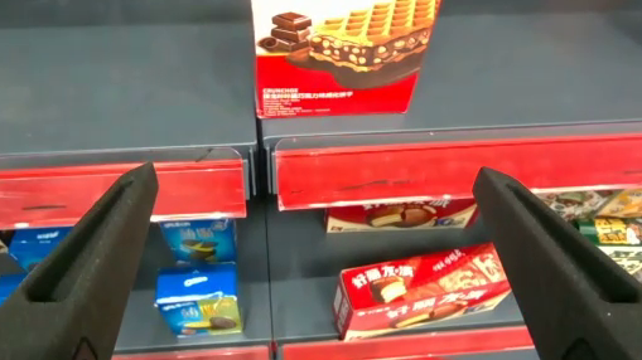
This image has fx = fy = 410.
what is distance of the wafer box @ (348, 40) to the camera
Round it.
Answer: 22 cm
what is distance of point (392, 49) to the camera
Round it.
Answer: 23 cm
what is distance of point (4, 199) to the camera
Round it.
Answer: 23 cm
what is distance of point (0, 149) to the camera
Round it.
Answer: 24 cm
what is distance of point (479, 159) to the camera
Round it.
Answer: 27 cm
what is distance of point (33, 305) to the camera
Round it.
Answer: 7 cm
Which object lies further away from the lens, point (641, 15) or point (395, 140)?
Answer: point (641, 15)
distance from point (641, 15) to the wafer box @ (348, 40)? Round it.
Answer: 29 cm
